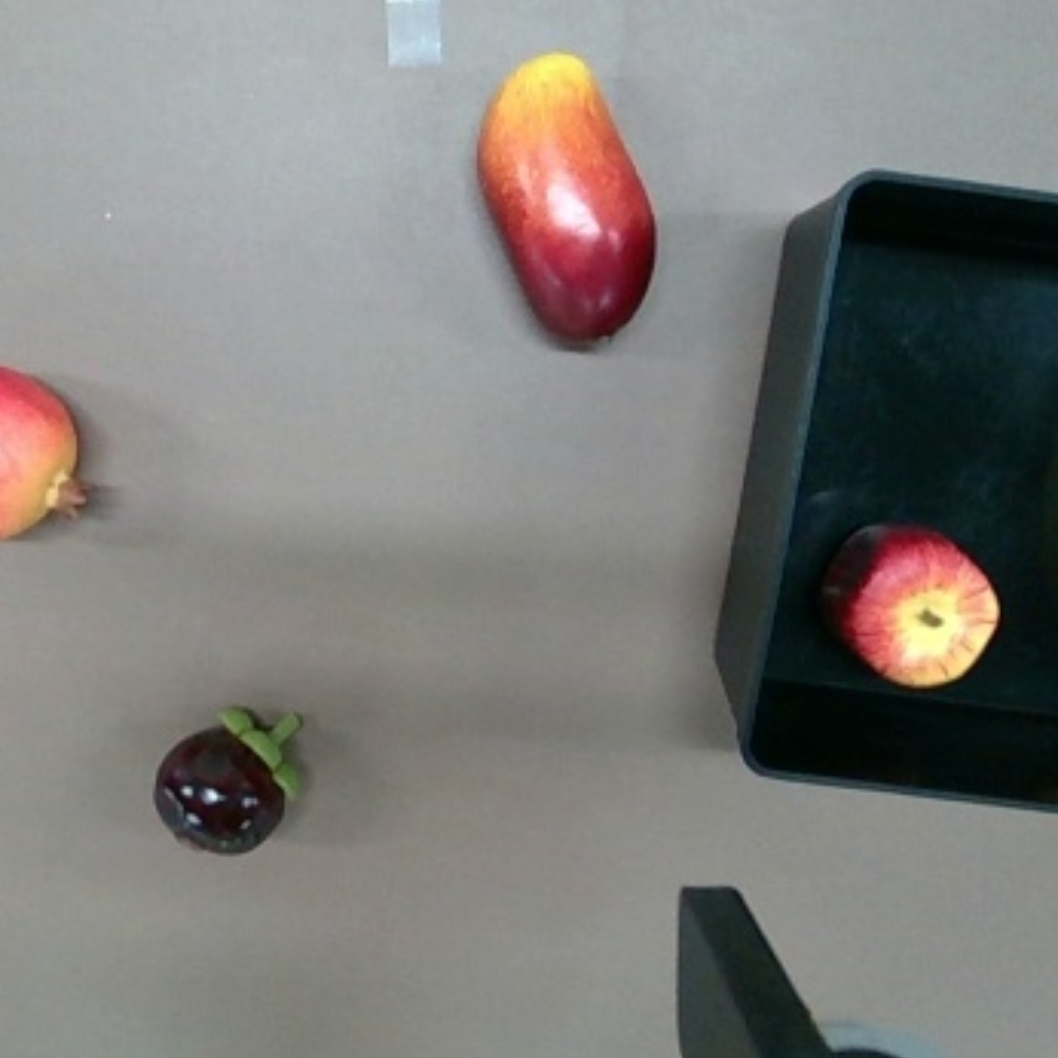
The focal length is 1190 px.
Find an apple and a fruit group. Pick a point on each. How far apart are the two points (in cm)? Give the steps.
Apple: pixel (906, 597), depth ~ 49.8 cm
Fruit group: pixel (567, 200), depth ~ 48.4 cm
Gap across the image ~ 21.9 cm
Depth gap = 49.8 - 48.4 = 1.4 cm
Distance = sqrt(gap across the image**2 + depth gap**2) = sqrt(21.9**2 + 1.4**2) = 21.9 cm
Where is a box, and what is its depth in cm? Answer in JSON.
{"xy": [961, 328], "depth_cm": 54.3}
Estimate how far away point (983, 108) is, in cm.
52.5
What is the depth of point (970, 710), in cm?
56.4
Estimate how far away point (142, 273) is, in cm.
54.7
